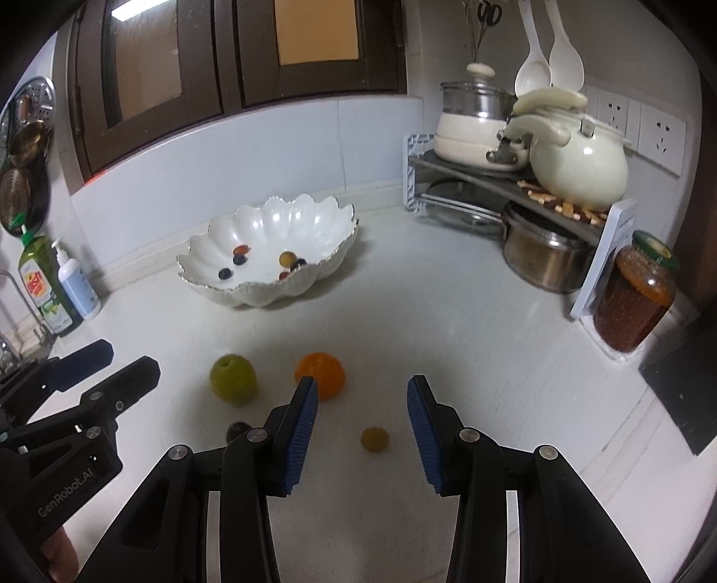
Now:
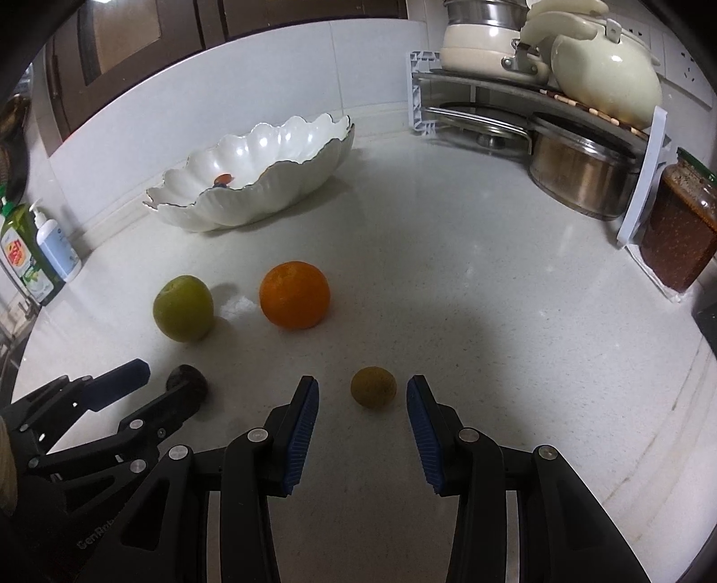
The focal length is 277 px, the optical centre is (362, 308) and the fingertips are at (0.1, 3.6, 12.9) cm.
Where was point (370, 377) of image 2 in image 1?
[373, 433]
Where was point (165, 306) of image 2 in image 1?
[222, 379]
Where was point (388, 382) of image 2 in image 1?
[386, 437]
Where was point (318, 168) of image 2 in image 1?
[331, 264]
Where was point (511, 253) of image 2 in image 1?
[487, 323]
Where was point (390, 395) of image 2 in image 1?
[388, 442]
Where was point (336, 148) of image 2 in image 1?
[346, 245]
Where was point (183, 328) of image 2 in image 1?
[235, 395]
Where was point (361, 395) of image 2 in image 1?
[367, 444]
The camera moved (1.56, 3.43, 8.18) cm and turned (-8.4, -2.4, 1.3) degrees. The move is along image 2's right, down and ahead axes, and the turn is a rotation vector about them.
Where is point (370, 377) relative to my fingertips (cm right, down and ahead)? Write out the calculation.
Match in image 1: (373, 433)
Lens distortion: too large to triangulate
Depth ≈ 13.2 cm
Right of the camera = (x − centre x) × depth ÷ focal length = (370 − 362) × 13.2 ÷ 277 = 0.4 cm
Down from the camera = (y − centre y) × depth ÷ focal length = (377 − 308) × 13.2 ÷ 277 = 3.3 cm
From the fingertips = (right, down, depth) − fingertips = (0.4, 3.3, 13.2) − (0.1, 3.6, 12.9) = (0.3, -0.3, 0.3) cm
Between the fingers? yes
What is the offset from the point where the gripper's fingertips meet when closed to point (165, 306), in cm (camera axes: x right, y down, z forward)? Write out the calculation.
Match in image 1: (222, 379)
Lens distortion: too large to triangulate
Depth ≈ 15.1 cm
Right of the camera ≈ -13.3 cm
Down from the camera ≈ -0.1 cm
From the fingertips = (right, down, depth) − fingertips = (-13.3, -0.1, 15.1) − (0.1, 3.6, 12.9) = (-13.4, -3.7, 2.2) cm
Between the fingers? no
